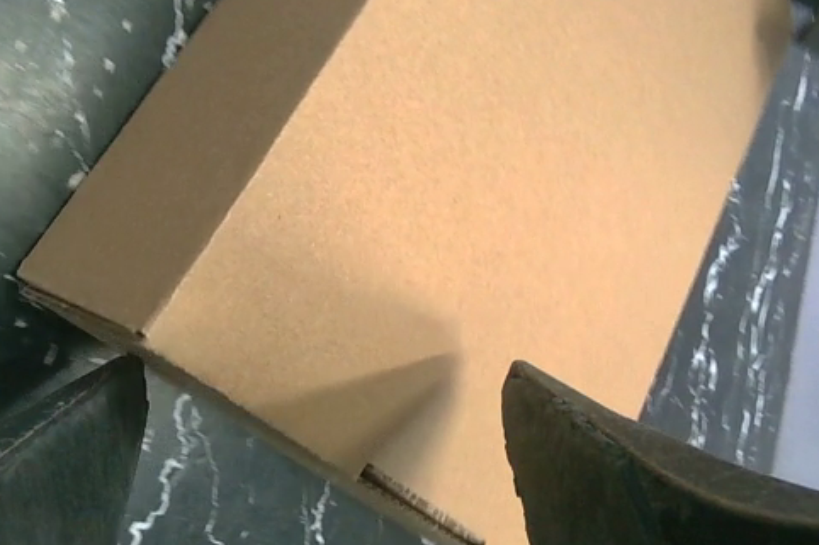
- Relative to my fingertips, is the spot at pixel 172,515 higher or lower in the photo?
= Lower.
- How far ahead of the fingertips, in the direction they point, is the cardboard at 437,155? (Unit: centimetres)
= 3
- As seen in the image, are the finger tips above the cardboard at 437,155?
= No.
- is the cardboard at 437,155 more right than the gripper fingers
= Yes.
